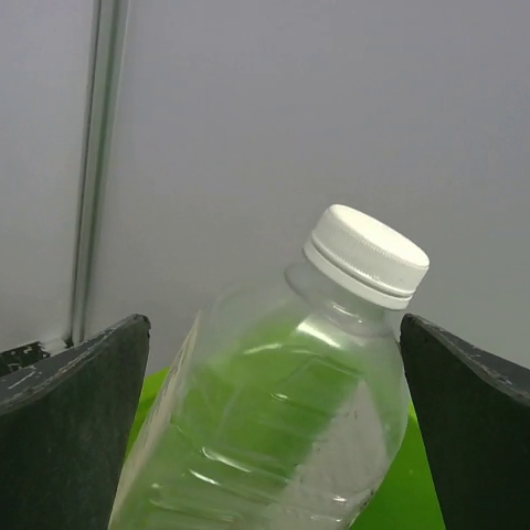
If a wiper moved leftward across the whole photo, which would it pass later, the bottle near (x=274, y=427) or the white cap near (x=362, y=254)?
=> the bottle
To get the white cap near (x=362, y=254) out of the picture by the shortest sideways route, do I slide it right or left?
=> right
